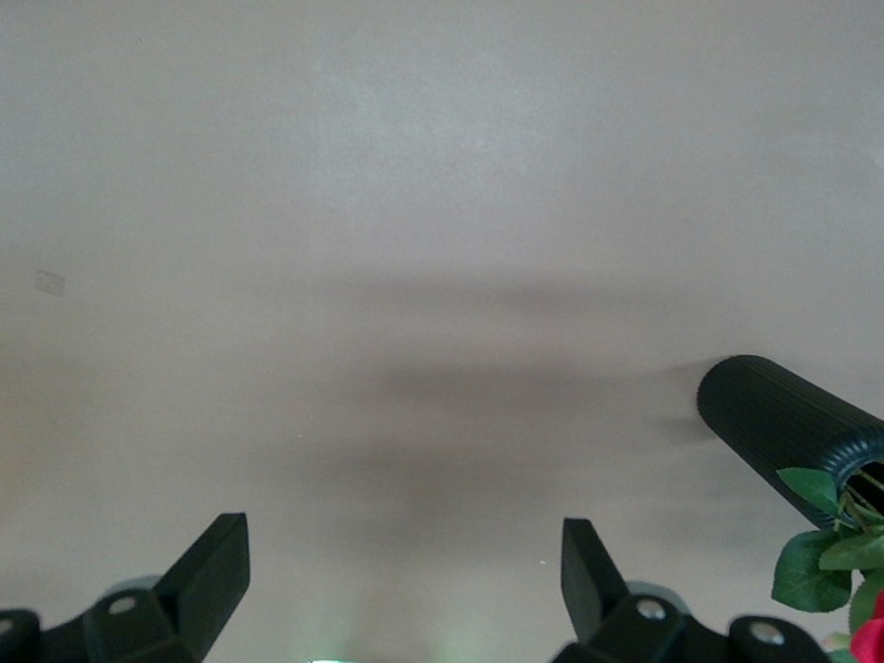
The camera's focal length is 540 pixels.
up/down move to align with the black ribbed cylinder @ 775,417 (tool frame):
Down 2in
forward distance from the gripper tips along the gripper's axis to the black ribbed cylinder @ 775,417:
11in
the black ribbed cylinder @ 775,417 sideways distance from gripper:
Right 12in
